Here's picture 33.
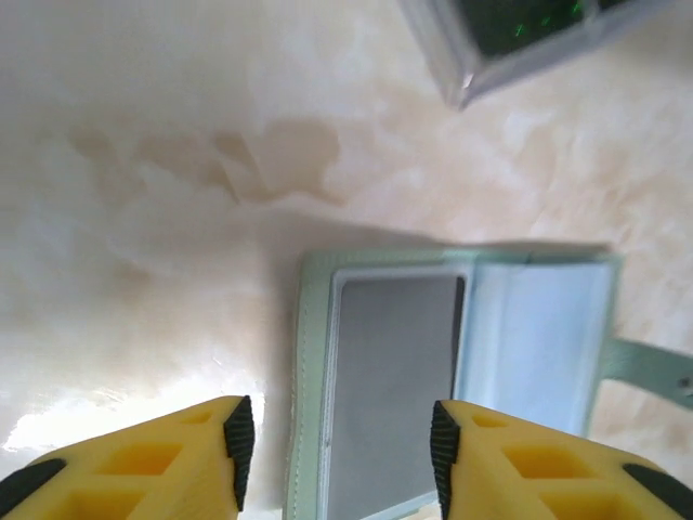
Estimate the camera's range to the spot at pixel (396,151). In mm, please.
That's 147mm.
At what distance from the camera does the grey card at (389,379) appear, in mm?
Around 144mm.
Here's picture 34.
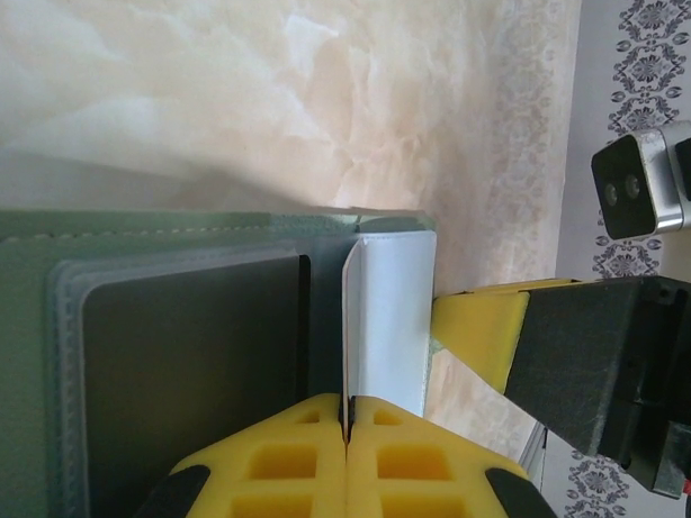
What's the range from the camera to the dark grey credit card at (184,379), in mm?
79mm, roughly.
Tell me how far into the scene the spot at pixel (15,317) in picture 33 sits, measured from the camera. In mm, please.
Somewhere near 113mm.
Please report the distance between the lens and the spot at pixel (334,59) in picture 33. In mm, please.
About 134mm from the camera.
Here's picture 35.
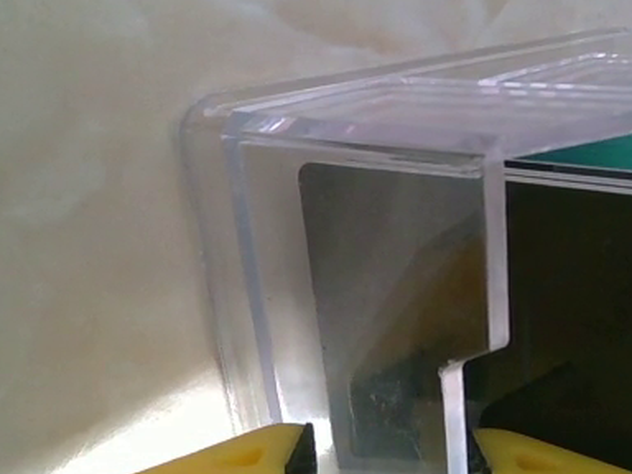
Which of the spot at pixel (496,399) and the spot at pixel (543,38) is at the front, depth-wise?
The spot at pixel (496,399) is closest.
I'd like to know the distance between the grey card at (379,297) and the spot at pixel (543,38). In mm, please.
About 70mm, straight-line.
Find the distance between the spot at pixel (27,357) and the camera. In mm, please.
The depth is 94mm.
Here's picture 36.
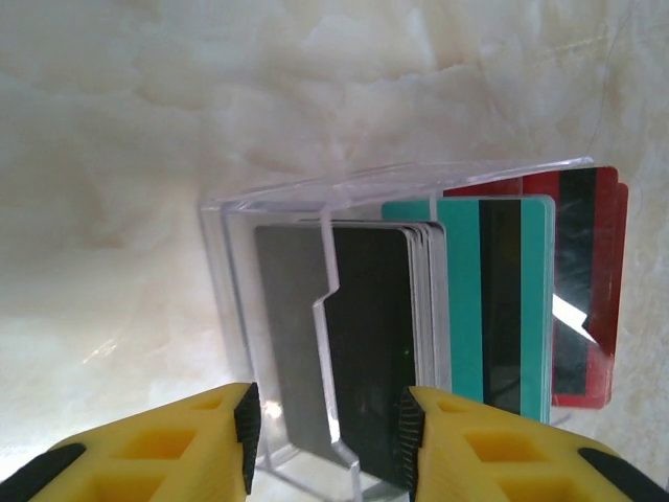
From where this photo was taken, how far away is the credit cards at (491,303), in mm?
134mm from the camera.
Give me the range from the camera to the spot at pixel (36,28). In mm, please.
102mm or so.
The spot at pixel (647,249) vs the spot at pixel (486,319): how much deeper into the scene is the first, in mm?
Close to 204mm.
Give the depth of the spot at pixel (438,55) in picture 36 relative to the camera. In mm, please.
Its depth is about 178mm.
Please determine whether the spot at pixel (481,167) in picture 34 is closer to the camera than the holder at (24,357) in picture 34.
Nope.
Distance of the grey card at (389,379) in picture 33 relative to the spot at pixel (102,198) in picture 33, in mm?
It comes to 104mm.
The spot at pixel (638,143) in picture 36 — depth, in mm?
300mm, roughly.
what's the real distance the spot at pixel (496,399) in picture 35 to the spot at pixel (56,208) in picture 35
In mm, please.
That's roughly 63mm.
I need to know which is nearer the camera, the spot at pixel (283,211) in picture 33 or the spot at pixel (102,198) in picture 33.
The spot at pixel (102,198) in picture 33 is the nearer one.
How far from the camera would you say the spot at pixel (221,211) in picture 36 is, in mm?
The depth is 136mm.
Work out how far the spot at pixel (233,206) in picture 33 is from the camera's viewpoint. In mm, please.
129mm or so.
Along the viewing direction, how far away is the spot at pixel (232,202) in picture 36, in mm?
138mm, roughly.
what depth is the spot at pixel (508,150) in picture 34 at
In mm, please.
Approximately 282mm.
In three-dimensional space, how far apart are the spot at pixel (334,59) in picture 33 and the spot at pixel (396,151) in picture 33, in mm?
Estimated: 36mm.
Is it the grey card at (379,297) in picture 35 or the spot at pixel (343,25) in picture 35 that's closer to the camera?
The grey card at (379,297) in picture 35, it seems.
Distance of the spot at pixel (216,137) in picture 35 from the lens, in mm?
About 97mm from the camera.
